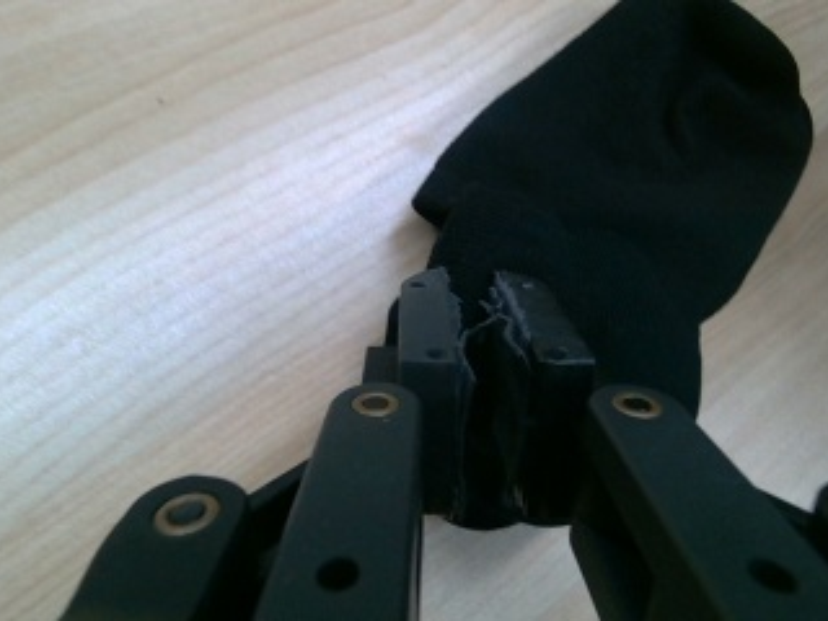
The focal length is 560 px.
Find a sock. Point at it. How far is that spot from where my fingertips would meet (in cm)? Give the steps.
Where the fingertips would meet: at (465, 342), depth ~ 11.2 cm
Sock: at (640, 166), depth ~ 15.5 cm
Forward = object depth - fingertip depth = 15.5 - 11.2 = 4.3 cm
Right of the fingertips ~ 5.3 cm
Down from the fingertips ~ -4.6 cm
Straight-line distance = sqrt(forward**2 + right**2 + down**2) = sqrt(4.3**2 + 5.3**2 + (-4.6)**2) = 8.2 cm
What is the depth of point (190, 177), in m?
0.142
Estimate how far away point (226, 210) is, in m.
0.143
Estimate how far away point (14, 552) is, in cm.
11.6
